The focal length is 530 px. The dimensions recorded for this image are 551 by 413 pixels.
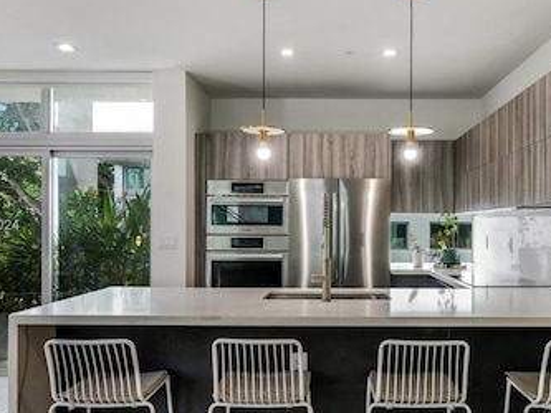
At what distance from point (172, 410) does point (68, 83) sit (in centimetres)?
337

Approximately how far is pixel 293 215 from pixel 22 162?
2.48 metres

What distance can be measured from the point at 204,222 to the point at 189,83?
1223 mm

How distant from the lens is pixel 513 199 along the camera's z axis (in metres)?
3.28

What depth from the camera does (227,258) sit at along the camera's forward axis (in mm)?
4818

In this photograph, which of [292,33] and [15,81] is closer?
[292,33]

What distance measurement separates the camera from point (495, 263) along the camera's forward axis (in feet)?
14.8

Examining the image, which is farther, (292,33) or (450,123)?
(450,123)

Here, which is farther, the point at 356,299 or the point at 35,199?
the point at 35,199

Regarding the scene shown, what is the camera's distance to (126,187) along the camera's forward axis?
501 cm

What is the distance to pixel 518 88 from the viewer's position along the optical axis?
13.6 feet

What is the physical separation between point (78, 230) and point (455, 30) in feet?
11.9

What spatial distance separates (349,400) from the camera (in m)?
2.55

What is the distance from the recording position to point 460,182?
15.9 ft

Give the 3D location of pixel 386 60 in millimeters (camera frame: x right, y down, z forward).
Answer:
(876, -1140, 4135)

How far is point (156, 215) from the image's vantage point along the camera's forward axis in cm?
471

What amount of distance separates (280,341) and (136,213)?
3.14m

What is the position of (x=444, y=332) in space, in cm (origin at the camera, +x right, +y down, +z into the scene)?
(82, 61, 248)

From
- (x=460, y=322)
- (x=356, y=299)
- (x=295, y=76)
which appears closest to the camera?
(x=460, y=322)

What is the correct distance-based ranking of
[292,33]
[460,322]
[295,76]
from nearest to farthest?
[460,322]
[292,33]
[295,76]

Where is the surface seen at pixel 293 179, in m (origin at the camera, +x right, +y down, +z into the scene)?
(0.18, -0.24, 4.81)

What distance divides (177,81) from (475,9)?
8.42ft

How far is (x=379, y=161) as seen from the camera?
4779mm
